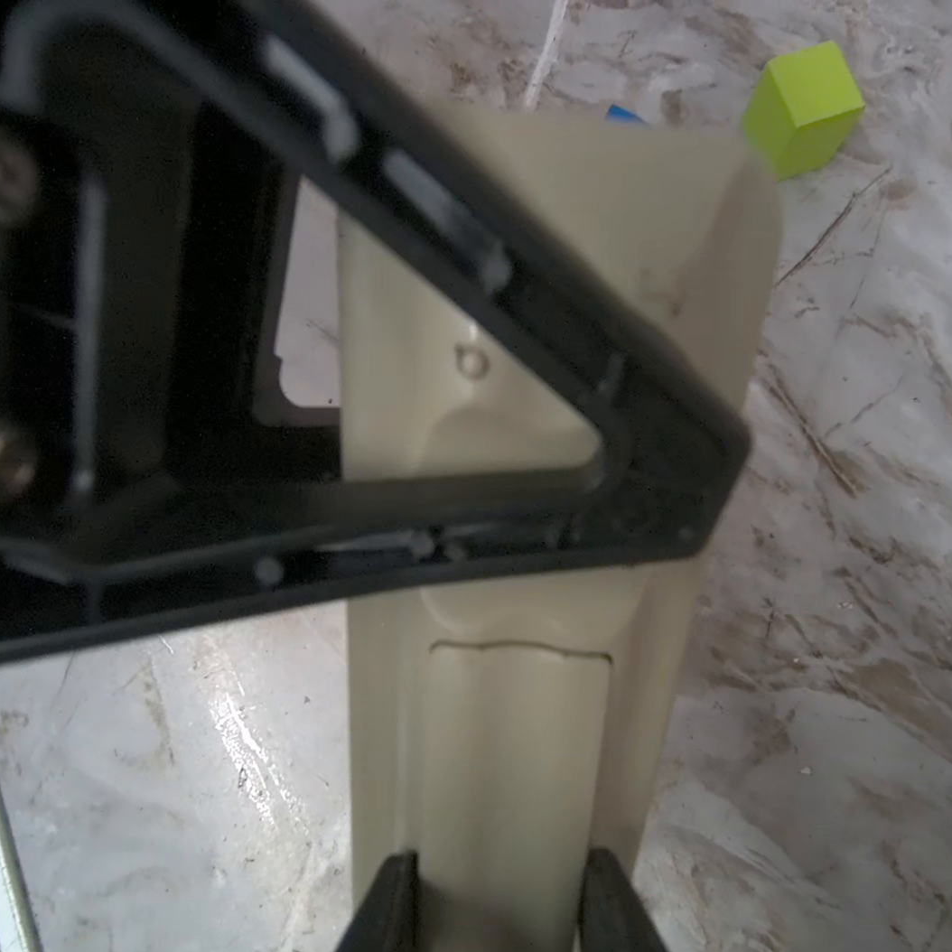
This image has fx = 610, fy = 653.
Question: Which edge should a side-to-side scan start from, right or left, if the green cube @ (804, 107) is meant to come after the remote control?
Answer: left

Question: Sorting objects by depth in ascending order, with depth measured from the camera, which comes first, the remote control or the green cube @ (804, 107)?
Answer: the remote control

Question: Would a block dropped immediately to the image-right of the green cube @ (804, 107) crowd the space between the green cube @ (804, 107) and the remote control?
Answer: no

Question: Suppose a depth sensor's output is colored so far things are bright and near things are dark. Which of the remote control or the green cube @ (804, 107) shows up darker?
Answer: the remote control

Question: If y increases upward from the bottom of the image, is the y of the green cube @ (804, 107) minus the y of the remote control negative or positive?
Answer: positive

